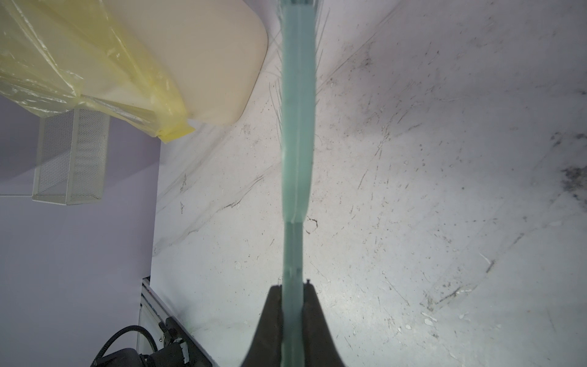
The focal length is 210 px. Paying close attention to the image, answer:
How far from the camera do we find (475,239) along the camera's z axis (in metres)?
0.16

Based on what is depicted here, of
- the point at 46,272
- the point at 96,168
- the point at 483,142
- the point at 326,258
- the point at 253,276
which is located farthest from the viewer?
the point at 46,272

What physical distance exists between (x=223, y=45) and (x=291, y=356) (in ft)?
1.06

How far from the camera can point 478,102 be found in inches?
6.60

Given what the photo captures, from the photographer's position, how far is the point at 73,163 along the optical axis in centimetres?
40.6

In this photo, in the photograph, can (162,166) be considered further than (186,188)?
Yes

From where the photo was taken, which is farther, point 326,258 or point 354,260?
point 326,258

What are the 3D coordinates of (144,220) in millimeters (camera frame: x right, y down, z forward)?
(-448, 126, 639)

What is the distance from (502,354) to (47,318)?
849mm

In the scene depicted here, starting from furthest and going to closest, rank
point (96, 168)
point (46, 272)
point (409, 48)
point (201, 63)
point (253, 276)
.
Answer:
point (46, 272) > point (96, 168) > point (253, 276) > point (201, 63) > point (409, 48)

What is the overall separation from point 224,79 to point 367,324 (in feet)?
1.12

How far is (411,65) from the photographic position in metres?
0.20

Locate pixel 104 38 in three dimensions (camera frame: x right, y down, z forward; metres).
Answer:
(-0.179, -0.126, 0.199)

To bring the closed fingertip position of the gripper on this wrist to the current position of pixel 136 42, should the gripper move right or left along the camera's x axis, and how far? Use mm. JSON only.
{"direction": "left", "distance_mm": 159}

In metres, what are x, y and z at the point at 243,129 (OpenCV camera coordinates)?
(-0.081, -0.079, 0.364)

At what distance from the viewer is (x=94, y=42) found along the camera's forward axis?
19.6 centimetres

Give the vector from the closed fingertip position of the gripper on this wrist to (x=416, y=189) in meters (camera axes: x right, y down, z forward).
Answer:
(0.119, -0.040, 0.097)

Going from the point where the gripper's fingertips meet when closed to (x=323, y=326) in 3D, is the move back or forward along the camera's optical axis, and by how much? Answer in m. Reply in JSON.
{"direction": "back", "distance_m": 0.025}

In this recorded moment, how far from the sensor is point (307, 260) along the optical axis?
26.1 centimetres

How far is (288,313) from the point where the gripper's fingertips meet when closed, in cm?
2.0

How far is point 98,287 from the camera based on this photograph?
57.0 centimetres

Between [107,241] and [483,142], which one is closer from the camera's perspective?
[483,142]

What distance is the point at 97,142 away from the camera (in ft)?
1.48

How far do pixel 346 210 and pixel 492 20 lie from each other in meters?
0.20

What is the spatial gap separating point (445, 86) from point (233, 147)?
12.33 inches

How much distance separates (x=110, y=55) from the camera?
208 mm

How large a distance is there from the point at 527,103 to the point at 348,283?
0.681 ft
